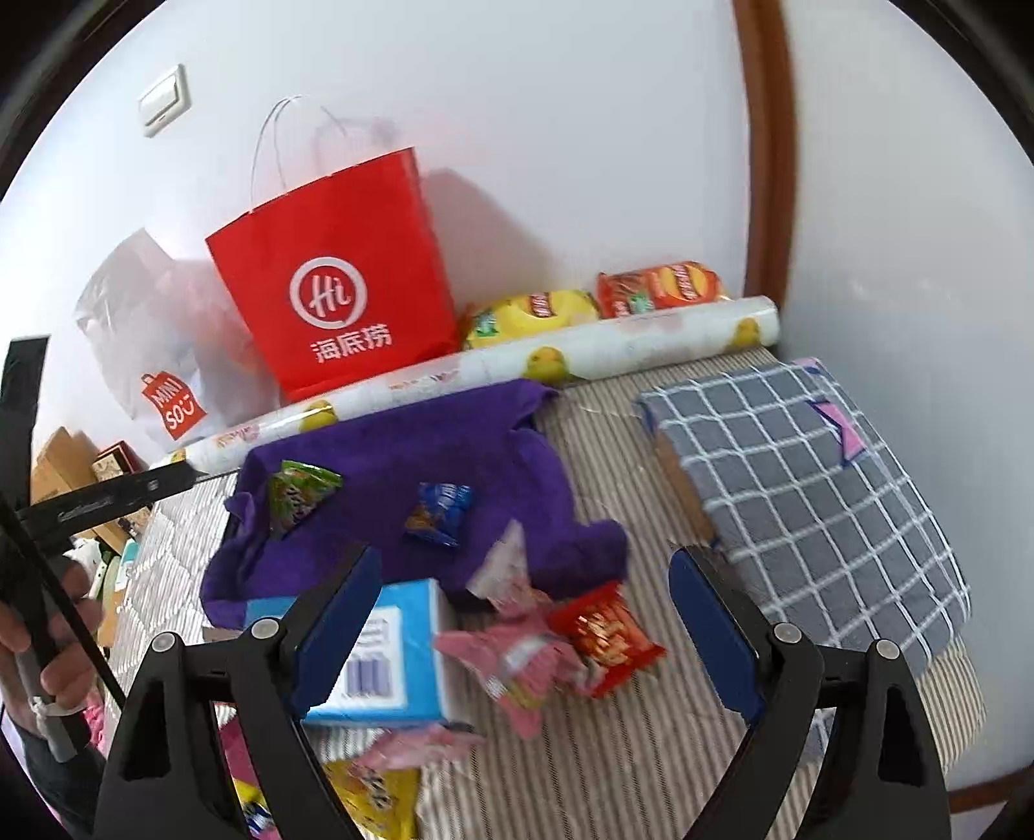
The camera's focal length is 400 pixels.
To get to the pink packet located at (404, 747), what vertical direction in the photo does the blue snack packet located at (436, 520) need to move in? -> down
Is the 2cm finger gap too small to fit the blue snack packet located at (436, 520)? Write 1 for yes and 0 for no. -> 1
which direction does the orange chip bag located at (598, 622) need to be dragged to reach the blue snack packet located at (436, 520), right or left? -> left
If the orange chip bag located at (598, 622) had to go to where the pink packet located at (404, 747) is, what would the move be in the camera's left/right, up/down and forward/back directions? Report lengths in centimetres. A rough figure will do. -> left: 12 / down: 6 / back: 6
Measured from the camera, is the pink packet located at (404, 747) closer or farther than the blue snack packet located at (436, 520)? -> closer
